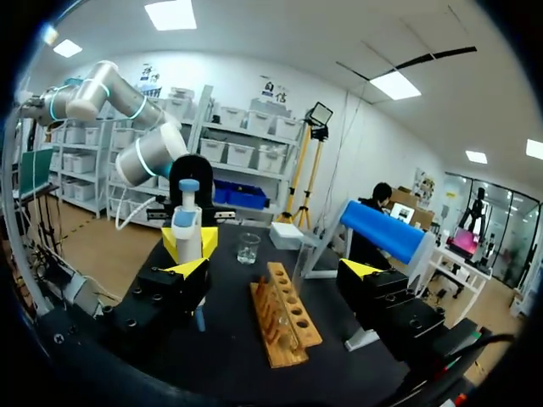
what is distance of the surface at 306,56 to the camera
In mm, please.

1805mm.

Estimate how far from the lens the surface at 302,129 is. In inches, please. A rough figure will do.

76in.

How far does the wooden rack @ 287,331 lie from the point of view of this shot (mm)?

284mm.

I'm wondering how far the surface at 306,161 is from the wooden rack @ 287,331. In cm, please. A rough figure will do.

248cm.

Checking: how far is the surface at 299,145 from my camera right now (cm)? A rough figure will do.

198cm.

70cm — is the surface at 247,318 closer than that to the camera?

Yep.

